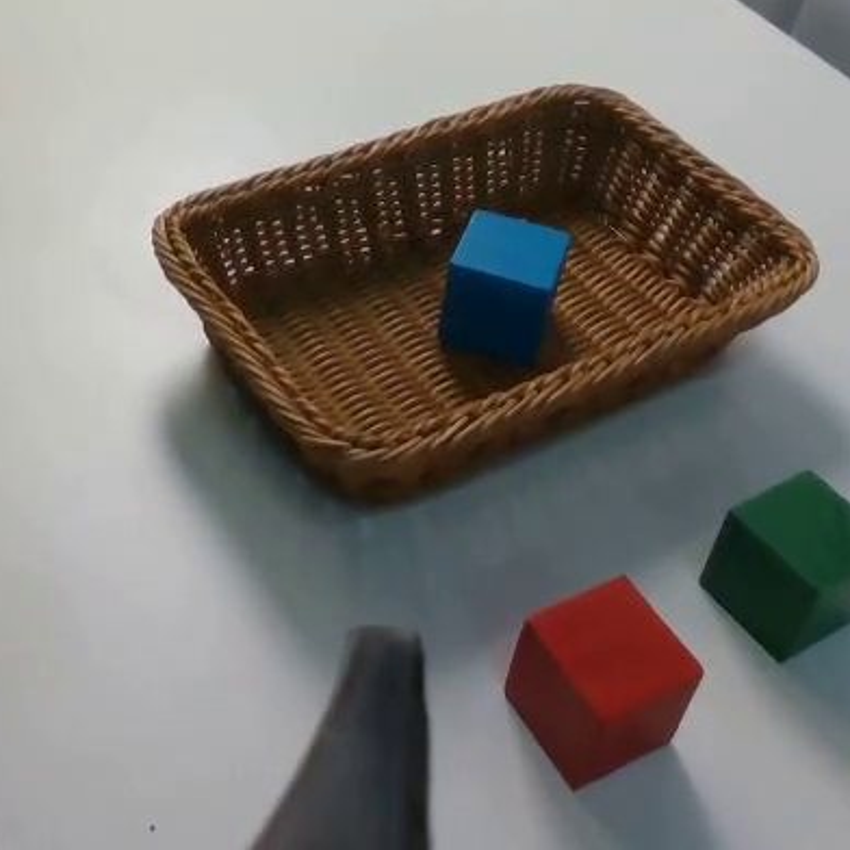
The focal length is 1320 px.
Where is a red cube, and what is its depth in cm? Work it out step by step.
Position in the image: (603, 675)
Edges: (549, 607), (653, 751)
Size in the image = √((653 − 549)² + (751 − 607)²) = 178 px
True size ≈ 7.0 cm
Distance = focal length × true size / size in the image = 1320 × 7.0 / 178 = 51.9 cm
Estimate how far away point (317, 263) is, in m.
0.696
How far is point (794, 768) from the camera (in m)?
0.520
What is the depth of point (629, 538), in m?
0.598
